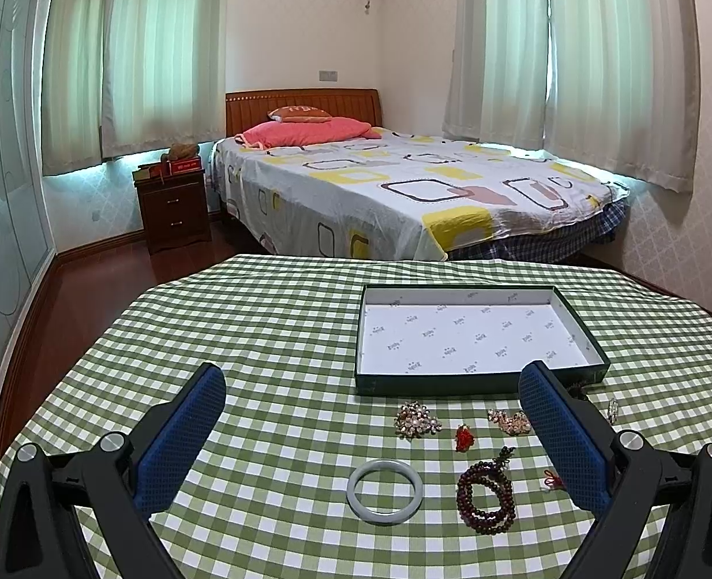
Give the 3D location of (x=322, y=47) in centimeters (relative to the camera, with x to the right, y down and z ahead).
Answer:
(-30.1, -196.3, 240.8)

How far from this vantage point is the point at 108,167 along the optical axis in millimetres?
1902

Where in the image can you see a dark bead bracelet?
(484, 495)

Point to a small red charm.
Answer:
(464, 437)

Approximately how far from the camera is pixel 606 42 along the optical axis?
3.665 feet

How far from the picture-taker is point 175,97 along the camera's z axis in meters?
1.930

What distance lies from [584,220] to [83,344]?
2.185 m

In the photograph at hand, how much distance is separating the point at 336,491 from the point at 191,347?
0.308 metres

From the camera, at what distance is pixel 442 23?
6.584ft

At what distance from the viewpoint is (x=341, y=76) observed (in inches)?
103.25

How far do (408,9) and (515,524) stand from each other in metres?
3.160

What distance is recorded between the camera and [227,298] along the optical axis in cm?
60.2

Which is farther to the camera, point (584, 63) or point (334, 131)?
point (334, 131)

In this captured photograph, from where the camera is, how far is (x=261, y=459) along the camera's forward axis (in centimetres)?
32.5

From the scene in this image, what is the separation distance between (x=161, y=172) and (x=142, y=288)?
748 millimetres

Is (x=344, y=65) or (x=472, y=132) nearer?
(x=472, y=132)

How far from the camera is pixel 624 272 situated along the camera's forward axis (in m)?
1.551

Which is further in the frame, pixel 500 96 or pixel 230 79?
pixel 230 79

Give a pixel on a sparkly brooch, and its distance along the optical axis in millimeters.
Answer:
[416,419], 356 millimeters

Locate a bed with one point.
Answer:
(407, 194)

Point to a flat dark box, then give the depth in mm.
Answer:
(473,335), 498 mm

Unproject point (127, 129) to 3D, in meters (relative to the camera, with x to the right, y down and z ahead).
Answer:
(-1.507, -1.004, 1.795)

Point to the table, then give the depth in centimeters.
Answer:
(269, 344), 49.2 centimeters
